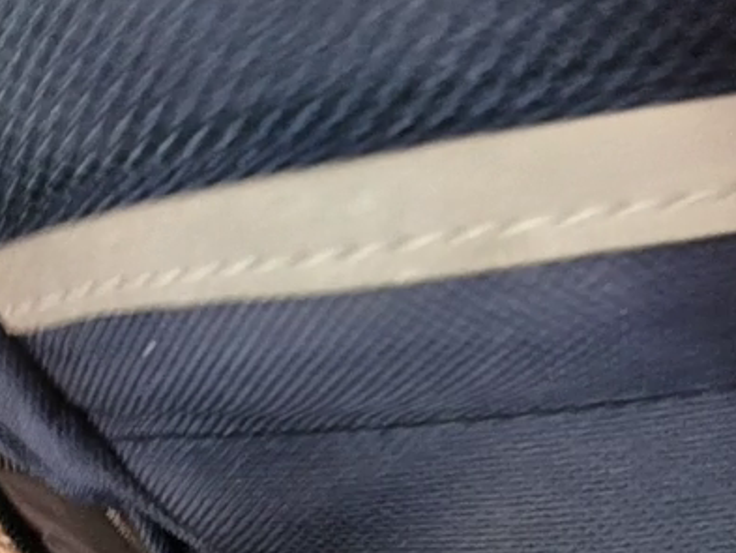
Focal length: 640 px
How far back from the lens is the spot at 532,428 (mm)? 58 millimeters
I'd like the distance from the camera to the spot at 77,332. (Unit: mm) 63 millimeters
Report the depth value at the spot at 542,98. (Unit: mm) 45 millimeters
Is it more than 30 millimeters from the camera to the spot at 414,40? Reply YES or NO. YES
